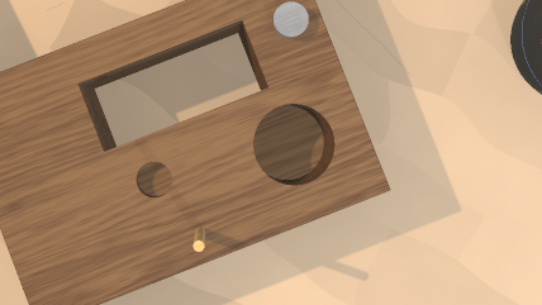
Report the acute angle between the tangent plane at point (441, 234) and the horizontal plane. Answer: Approximately 0°.
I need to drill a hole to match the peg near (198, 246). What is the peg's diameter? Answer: Approximately 0.004 m.
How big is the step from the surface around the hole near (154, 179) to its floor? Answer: Approximately 0.009 m.
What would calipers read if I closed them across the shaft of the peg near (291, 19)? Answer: Approximately 0.015 m.
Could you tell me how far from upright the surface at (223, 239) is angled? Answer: Approximately 90°.
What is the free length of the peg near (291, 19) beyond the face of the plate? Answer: Approximately 0.006 m.
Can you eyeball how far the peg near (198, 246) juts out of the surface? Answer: Approximately 0.043 m.
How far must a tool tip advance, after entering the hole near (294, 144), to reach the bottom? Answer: Approximately 0.036 m.
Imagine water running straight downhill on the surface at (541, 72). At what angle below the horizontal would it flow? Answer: Approximately 88°.
